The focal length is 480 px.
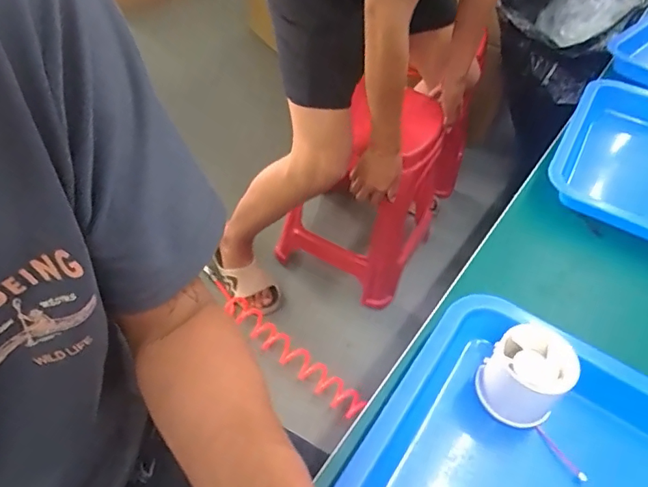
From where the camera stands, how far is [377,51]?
774 mm

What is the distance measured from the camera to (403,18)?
692 millimetres

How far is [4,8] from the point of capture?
18.1 centimetres

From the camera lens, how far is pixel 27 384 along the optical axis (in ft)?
0.887

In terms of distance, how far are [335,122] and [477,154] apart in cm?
105.4

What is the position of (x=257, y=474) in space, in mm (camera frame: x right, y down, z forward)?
(-32, 111, 228)

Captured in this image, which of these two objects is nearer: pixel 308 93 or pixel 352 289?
pixel 308 93

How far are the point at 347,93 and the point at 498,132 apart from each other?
98.4 centimetres

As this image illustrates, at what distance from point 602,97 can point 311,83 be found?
45.8 cm

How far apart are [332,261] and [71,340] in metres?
0.975

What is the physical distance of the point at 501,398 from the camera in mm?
344

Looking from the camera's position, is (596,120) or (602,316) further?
(596,120)

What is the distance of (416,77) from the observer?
1.251 m

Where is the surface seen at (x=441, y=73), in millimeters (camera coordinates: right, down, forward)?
(269, -388, 1089)

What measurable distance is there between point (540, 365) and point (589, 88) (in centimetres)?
46.8

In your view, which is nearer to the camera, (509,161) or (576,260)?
(576,260)

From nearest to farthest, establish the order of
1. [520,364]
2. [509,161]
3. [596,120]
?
1. [520,364]
2. [596,120]
3. [509,161]

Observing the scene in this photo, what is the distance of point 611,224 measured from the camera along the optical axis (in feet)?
1.576

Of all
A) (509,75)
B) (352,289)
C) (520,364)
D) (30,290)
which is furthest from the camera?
(509,75)

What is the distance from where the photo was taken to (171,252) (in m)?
0.302

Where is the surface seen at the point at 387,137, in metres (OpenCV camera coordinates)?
(0.119, -0.199, 0.893)

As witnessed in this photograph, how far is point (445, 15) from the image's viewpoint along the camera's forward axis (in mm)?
1013

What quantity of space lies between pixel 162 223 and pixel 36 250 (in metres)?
0.076
